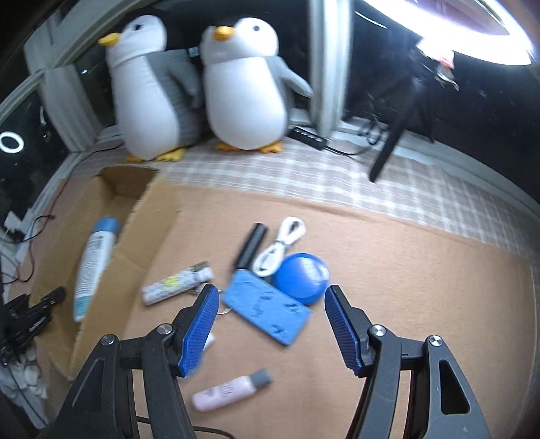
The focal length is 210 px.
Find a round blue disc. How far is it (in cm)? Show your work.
Pixel: (302, 276)
Endpoints: (290, 297), (316, 257)
Size in the image = sqrt((316 - 290)^2 + (297 - 257)^2) = 48 px
Real size ≈ 4.4 cm
Depth = focal length * real size / size in the image = 210 * 4.4 / 48 = 19.3 cm
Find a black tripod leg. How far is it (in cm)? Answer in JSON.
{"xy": [417, 84], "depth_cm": 15.3}
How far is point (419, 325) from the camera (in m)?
0.159
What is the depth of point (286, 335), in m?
0.164
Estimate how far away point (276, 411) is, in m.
0.135
